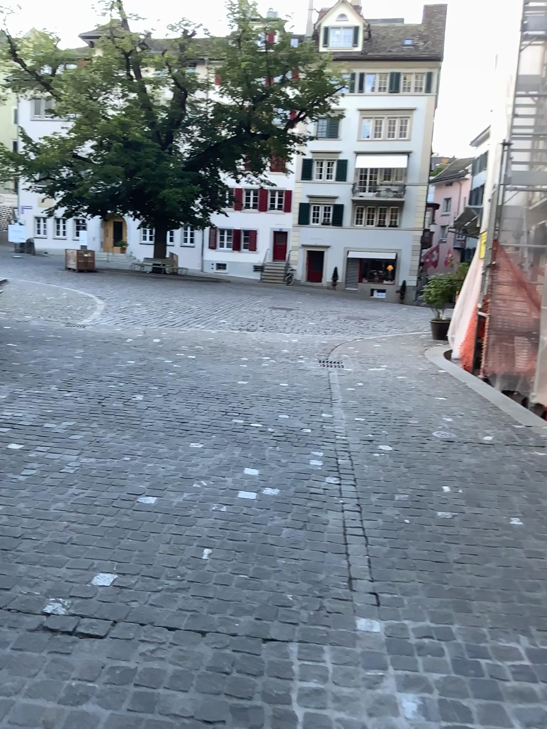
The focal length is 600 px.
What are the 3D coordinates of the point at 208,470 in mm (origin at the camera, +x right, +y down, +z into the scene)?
(-412, 726, 3867)

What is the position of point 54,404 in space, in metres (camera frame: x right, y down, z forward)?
(-1.80, 0.39, 4.98)

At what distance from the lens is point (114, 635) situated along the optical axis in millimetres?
2113

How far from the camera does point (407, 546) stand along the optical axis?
9.80 feet

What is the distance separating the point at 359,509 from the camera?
3.42 meters

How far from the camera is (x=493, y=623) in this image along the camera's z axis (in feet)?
7.70

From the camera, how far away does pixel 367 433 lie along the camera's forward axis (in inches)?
195

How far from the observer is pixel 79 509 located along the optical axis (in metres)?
3.12

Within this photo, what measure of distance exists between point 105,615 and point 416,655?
1.13 m

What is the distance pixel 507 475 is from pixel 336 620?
2197 mm

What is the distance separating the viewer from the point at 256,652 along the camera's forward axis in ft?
6.89

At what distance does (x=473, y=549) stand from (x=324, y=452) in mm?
1564

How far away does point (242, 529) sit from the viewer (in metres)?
3.06

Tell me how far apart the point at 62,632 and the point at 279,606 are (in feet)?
2.65

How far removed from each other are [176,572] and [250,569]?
0.32 m

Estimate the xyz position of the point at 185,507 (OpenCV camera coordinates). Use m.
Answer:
(-0.47, 0.81, 3.27)

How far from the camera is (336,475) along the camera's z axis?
156 inches
